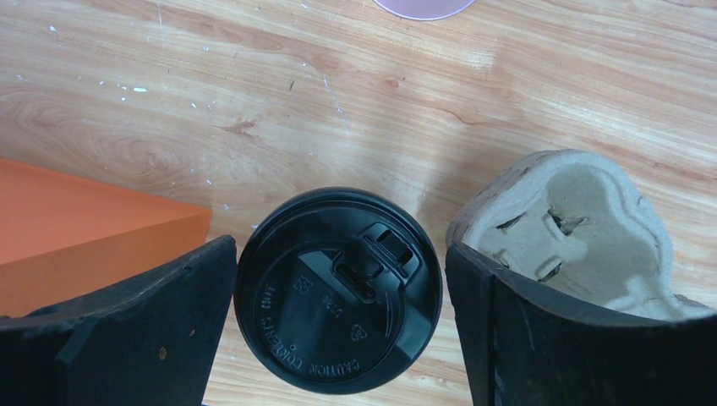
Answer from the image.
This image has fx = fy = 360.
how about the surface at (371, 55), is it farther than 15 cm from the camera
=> yes
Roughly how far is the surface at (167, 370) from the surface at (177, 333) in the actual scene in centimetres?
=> 0.9 cm
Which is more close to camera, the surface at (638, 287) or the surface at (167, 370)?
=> the surface at (167, 370)
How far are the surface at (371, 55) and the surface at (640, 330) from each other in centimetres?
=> 24.4 cm
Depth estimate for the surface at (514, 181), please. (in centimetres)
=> 19.4 cm
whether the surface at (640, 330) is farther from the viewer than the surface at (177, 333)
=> no
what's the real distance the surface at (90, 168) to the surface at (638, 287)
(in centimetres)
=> 35.9 cm
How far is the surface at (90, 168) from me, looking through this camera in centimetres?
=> 25.4 cm
